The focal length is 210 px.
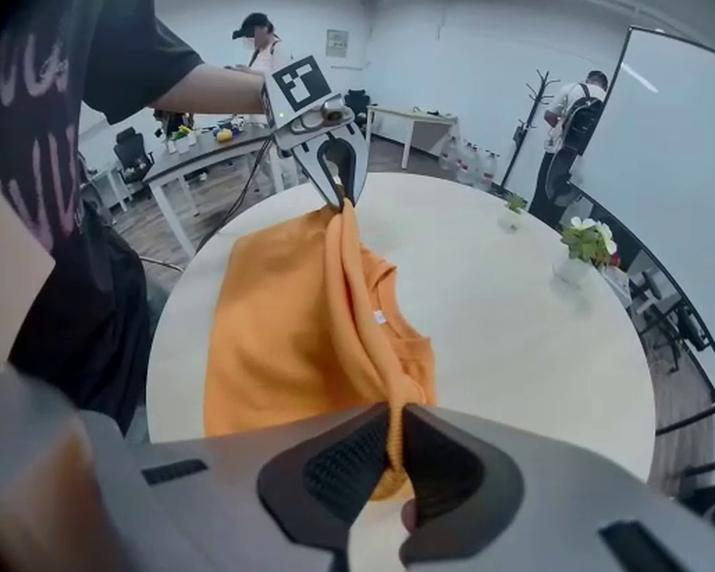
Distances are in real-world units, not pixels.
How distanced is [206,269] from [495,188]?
334.4cm

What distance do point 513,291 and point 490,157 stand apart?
296.7 centimetres

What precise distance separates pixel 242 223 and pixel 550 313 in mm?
680

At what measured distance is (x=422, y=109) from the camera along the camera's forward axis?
295.3 centimetres

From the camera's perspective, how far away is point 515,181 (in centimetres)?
219.7

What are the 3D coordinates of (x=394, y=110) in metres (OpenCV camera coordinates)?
(0.415, -2.504, 2.513)

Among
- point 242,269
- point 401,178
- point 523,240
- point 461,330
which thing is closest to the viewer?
point 461,330

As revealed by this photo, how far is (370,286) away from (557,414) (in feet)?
1.071

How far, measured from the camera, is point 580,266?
278mm

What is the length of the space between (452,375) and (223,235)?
20.63 inches

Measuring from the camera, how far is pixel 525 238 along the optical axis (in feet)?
1.438

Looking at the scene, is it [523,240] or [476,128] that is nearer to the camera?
[523,240]

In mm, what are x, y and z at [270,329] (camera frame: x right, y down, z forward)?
(-109, 52, 257)

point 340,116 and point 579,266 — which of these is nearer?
point 340,116

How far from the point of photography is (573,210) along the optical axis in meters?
1.704

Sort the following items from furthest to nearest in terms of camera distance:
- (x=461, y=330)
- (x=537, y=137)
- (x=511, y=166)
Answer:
1. (x=511, y=166)
2. (x=537, y=137)
3. (x=461, y=330)

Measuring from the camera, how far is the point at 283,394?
0.217 metres

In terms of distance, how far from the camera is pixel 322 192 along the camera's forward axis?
271 mm

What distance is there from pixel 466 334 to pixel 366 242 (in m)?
0.249

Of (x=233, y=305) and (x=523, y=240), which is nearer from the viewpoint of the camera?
(x=233, y=305)

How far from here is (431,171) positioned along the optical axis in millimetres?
2822

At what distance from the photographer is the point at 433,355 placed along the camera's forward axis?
237mm

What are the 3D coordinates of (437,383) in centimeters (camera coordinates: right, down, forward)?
(9.3, 11.7, 22.2)
